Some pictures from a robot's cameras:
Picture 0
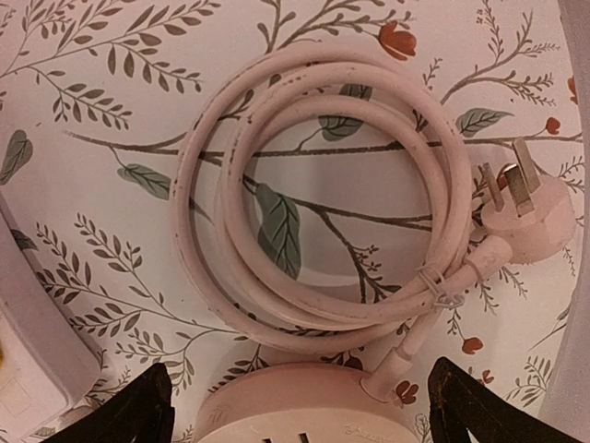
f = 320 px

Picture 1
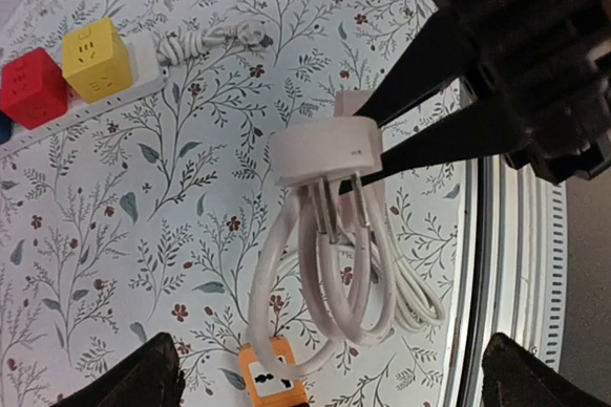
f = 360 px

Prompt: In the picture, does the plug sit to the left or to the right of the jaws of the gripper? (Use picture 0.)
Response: Right.

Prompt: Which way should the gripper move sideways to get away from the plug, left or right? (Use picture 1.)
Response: Right.

